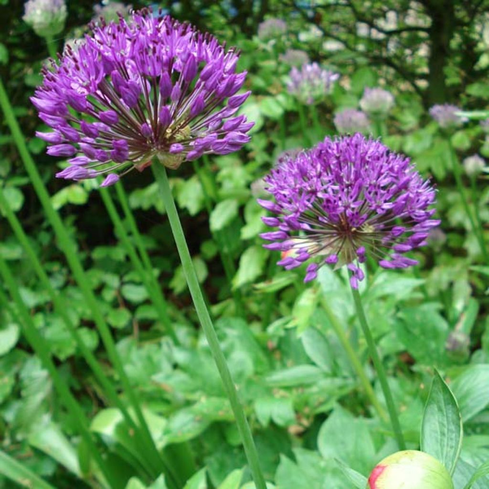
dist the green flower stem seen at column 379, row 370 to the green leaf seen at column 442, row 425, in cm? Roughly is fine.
They're about 8 centimetres apart.
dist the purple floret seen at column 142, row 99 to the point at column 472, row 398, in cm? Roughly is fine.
They're about 23 centimetres apart.
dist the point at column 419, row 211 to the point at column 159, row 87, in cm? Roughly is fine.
They're about 14 centimetres apart.
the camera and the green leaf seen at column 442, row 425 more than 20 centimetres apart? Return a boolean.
true
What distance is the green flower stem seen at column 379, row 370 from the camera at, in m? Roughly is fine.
0.45 metres from the camera.
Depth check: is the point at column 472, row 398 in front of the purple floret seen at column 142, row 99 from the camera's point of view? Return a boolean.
false
